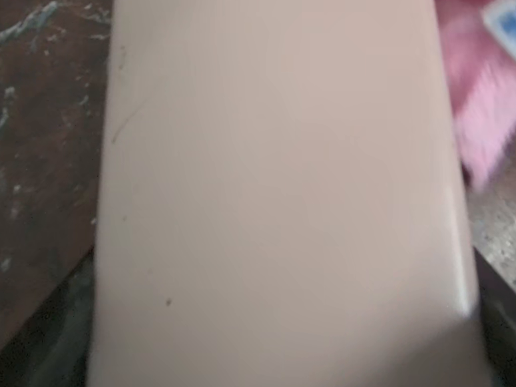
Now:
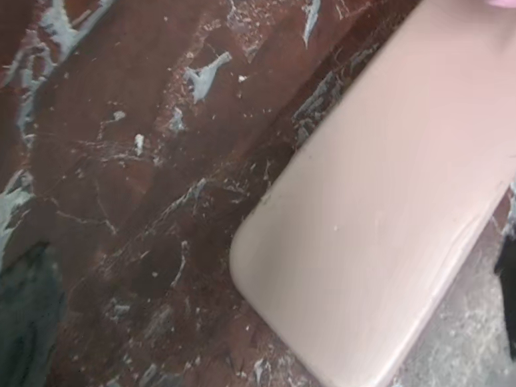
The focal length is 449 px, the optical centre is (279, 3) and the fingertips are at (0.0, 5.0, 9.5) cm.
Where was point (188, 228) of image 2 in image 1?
[19, 70]
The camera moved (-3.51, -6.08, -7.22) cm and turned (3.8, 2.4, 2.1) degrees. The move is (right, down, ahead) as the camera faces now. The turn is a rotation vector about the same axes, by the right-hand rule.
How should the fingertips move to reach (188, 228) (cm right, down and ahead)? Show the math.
Match in image 1: (19, 70)
Lens distortion: small
Without the rotation = (19, 70) rotated by (-3.8, -2.4, -2.1) degrees = (-7, 113)
Disparity in x = -7 − 188 = -195 px
Pixels from centre = -7 − 279 = -286 px
Depth = (focal length × move right − pixels from centre × move ahead) / disparity = (449 × (-3.51) − (-286) × (-7.22)) / (-195) = (-1575.99 − 2064.92) / (-195) = -3640.91 / (-195) = 18.7 cm
Right of the camera ≈ -3.8 cm
Down from the camera ≈ 8.8 cm
From the fingertips = (right, down, depth) − fingertips = (-3.8, 8.8, 18.7) − (0.0, 5.0, 9.5) = (-3.8, 3.8, 9.2) cm
Would the fingertips close on that exact spot? no
